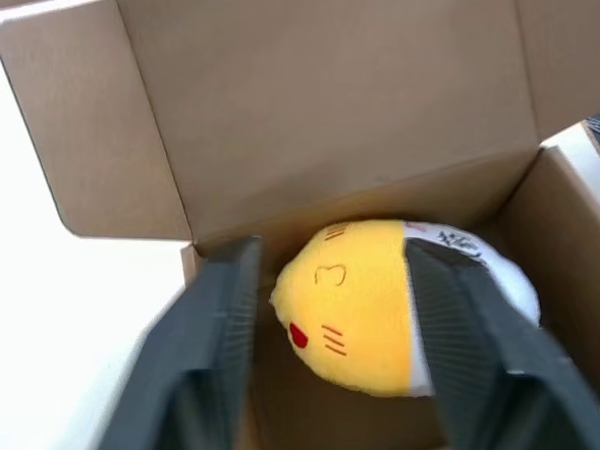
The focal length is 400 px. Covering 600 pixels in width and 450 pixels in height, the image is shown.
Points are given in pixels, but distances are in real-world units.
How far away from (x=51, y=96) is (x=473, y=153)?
0.151m

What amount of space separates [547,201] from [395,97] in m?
0.079

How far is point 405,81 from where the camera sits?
0.151 m

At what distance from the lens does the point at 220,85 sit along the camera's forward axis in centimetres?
14.7

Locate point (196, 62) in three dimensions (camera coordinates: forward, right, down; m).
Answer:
(0.145, -0.037, -0.059)

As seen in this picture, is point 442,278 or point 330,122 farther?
point 330,122

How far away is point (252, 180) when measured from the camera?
0.152 meters

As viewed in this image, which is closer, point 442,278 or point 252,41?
point 442,278

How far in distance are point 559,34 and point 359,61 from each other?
0.075 meters

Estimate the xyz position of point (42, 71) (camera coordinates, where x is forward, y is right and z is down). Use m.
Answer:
(0.134, -0.086, -0.051)

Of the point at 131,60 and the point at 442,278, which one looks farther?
the point at 131,60

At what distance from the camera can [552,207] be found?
164 millimetres

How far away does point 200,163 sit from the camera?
5.87 inches

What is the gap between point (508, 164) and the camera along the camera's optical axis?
15.9 cm

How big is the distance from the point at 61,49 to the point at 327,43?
0.092 meters

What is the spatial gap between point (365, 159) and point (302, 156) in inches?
0.95

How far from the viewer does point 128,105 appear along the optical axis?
0.465 feet

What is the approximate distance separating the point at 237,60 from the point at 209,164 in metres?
0.039

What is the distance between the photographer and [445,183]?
0.163m

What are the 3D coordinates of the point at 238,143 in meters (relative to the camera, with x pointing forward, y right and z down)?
(0.150, -0.023, -0.031)

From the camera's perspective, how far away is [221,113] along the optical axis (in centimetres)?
14.8
